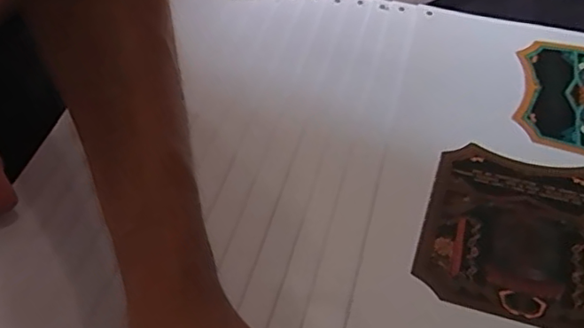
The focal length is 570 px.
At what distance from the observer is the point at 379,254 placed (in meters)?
0.35

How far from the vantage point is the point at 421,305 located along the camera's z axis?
1.098ft

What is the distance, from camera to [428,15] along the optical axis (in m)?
0.51

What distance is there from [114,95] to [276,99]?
0.636 ft

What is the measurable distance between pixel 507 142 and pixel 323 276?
17.4 cm

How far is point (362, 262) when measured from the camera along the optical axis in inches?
13.71

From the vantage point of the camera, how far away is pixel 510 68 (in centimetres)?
46.9

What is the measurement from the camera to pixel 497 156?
1.331 feet

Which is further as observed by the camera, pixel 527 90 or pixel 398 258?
pixel 527 90

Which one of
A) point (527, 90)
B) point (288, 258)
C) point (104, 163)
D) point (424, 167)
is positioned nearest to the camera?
point (104, 163)

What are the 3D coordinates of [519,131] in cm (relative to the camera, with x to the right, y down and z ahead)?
(16.3, -2.3, 42.5)

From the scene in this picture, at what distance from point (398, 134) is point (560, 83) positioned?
0.15 meters

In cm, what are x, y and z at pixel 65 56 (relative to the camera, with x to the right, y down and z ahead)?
(-11.5, -5.4, 28.0)

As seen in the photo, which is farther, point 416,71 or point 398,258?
point 416,71

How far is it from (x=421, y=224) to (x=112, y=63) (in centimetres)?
21.5

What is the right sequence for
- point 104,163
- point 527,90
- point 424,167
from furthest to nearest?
point 527,90, point 424,167, point 104,163

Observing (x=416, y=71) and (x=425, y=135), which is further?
(x=416, y=71)

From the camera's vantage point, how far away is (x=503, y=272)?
0.35 metres

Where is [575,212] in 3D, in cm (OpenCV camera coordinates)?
(18.2, 3.1, 38.0)

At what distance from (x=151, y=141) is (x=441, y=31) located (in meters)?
0.33

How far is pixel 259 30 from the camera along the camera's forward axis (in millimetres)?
500

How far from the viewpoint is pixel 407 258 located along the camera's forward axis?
1.154 feet

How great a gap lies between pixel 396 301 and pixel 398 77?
194mm
